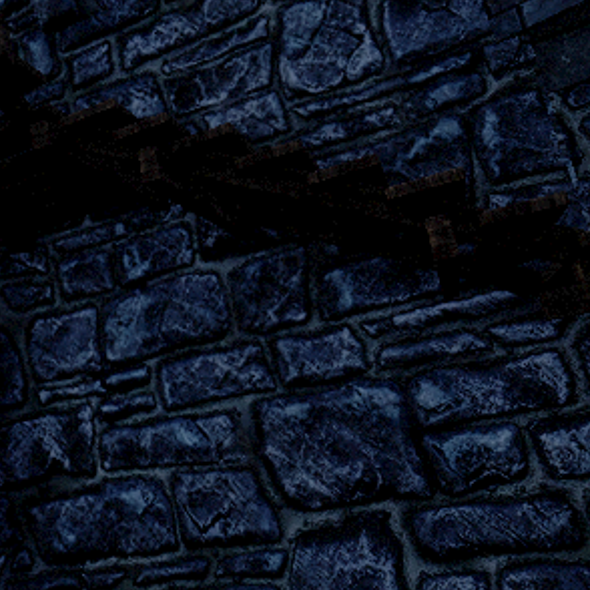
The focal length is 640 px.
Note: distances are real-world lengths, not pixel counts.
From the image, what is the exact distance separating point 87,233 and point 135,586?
2.89 m

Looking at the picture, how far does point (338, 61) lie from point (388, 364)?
90.8 inches

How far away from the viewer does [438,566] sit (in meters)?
4.53

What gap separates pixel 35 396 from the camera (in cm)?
532

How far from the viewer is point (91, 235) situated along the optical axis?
5344 millimetres

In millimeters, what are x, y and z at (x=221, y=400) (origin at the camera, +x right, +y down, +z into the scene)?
(-590, 798, 4949)

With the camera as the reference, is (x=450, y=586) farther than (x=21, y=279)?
No

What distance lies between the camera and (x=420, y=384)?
15.3 feet

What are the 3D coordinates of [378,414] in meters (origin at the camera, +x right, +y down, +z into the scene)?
(0.53, 0.81, 4.69)

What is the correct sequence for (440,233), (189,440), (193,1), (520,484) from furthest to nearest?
(193,1) → (189,440) → (520,484) → (440,233)

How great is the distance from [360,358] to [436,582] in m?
1.50

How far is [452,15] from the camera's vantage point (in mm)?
4842

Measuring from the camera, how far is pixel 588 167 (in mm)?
4564

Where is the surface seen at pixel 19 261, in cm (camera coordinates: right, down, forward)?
(-252, -30, 549)

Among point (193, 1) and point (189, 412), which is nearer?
point (189, 412)

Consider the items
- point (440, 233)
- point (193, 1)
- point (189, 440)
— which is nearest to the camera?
point (440, 233)

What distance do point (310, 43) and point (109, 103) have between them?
7.07ft

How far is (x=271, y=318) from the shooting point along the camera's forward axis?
4.93 m

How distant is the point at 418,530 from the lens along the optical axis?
4575mm

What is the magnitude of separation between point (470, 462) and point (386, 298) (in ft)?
3.90

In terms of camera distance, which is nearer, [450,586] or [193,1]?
[450,586]

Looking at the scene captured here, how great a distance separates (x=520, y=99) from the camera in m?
4.69

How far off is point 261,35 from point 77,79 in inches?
68.9
